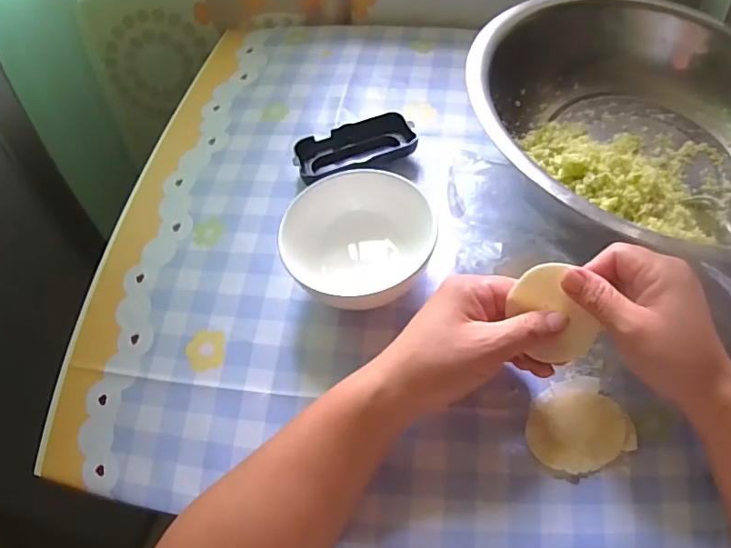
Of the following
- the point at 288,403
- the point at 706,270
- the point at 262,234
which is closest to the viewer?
the point at 706,270

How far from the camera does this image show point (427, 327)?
1.053 ft

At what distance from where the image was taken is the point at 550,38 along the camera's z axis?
491mm

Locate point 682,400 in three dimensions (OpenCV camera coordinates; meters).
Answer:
(0.180, 0.075, 0.279)

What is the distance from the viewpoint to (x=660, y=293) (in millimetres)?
288

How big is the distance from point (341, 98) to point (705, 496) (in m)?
0.498

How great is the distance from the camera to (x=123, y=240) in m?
0.489

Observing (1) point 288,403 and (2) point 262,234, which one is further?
(2) point 262,234

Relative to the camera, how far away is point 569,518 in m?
0.320

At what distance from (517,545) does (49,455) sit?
1.181 feet

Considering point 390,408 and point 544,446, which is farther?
point 544,446

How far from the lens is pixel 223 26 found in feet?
2.223

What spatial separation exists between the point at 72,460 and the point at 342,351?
0.236m

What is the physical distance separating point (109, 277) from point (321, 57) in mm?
343

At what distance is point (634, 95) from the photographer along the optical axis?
541 mm

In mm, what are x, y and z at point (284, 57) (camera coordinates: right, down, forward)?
(-106, -255, 632)

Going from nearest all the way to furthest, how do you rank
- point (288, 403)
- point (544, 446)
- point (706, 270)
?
point (706, 270) → point (544, 446) → point (288, 403)

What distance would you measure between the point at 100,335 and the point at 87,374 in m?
0.035

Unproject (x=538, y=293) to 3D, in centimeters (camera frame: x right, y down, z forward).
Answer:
(10.4, 1.2, 32.7)

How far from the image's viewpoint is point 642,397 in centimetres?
36.1

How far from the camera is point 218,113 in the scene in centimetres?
58.4

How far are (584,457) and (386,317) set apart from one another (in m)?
0.178
